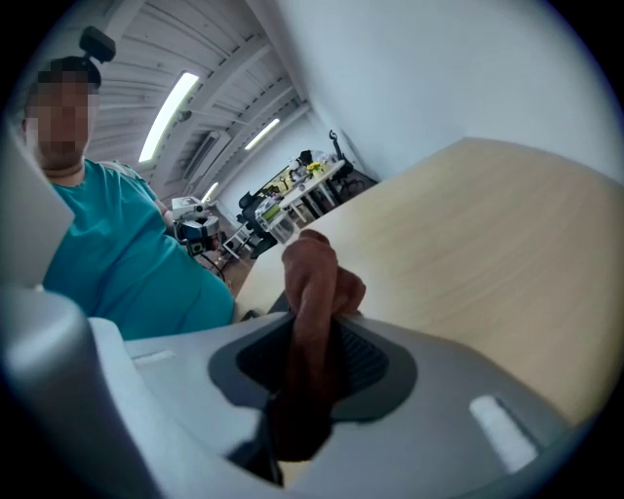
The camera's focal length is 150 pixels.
Query: Tell me the distance from the viewpoint to the point at 319,146. Use centimeters.
Result: 377.4 cm
Query: Tell me the distance from the viewpoint to the point at 402,284. Use centimeters.
Result: 17.6 cm
Query: Tell me the distance from the viewpoint to the point at 186,238. Use centimeters.
Result: 28.9 cm
Query: Tell me the distance from the viewpoint to the point at 408,178. Use centimeters.
Result: 36.7 cm
Query: Tell me the distance from the viewpoint to the point at 419,196. Use centimeters.
Result: 27.8 cm
Query: Tell me the distance from the viewpoint to the point at 374,115. Use centimeters.
Result: 93.9 cm
